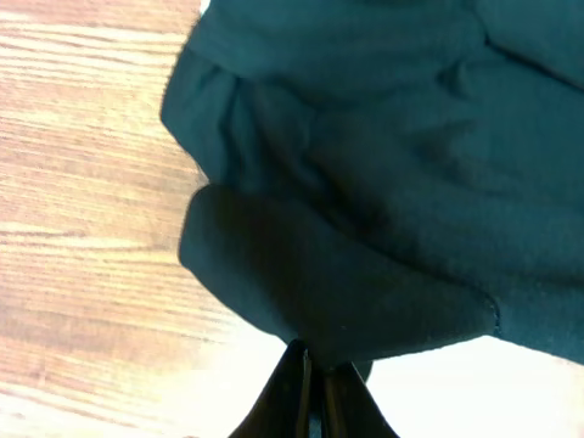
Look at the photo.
the spot at (x=96, y=256) z-depth ... 13.7 in.
the spot at (x=493, y=101) to the spot at (x=515, y=166) dist ... 1.7 in.
the spot at (x=515, y=166) observed depth ... 9.6 in.
the spot at (x=346, y=405) distance to camera ... 2.4 in.
measured distance the spot at (x=96, y=256) to the spot at (x=494, y=104) ... 13.0 in.
distance between the spot at (x=287, y=372) and the spot at (x=346, y=405) ... 0.6 in.
the spot at (x=493, y=101) or the spot at (x=108, y=318) farther away ... The spot at (x=108, y=318).
